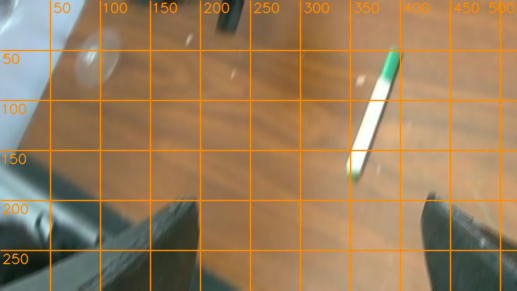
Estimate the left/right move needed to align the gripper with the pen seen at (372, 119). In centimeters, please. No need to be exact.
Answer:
right 5 cm
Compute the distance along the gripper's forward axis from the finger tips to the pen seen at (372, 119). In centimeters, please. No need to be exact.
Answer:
23 cm
